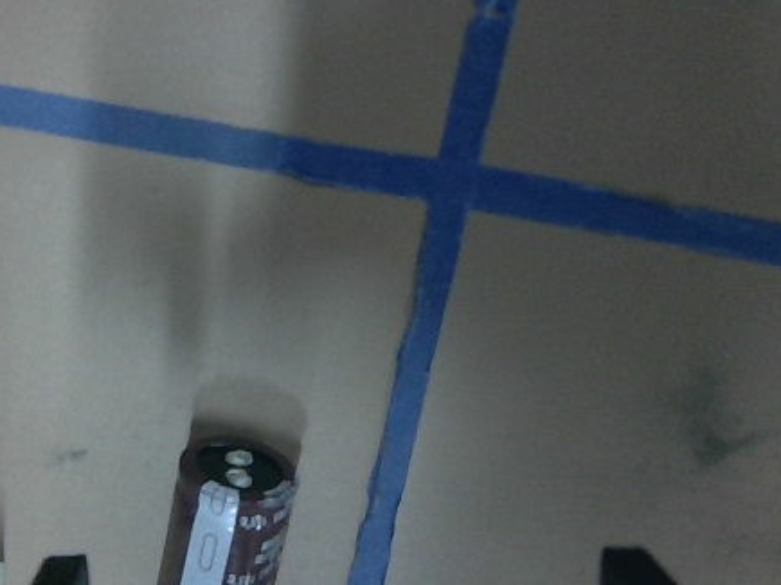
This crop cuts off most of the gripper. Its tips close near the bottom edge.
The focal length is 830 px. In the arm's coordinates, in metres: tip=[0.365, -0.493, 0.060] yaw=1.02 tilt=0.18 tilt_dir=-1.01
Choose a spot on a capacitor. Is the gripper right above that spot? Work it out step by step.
Capacitor: pixel (227, 558)
Spot straight below the gripper: (338, 428)
Error right in the picture ≈ -0.027 m
Error up in the picture ≈ -0.020 m
Picture right, in the arm's axes = (cos(yaw), sin(yaw)) = (cos(1.02), sin(1.02)) = (0.523, 0.852)
Picture up, in the arm's axes = (-sin(yaw), cos(yaw)) = (-0.852, 0.523)
Move = error right × picture right + error up × picture up = -0.027 × (0.523, 0.852) + (-0.020) × (-0.852, 0.523) = (0.003, -0.033) m
Goal = tip + move = (0.365, -0.493) + (0.003, -0.033) = (0.368, -0.526) m
Length of the move = √(0.003² + (-0.033)²) = 0.033 m
Lined up (within 0.02 m)? 0.033 ≥ 0.02, so no
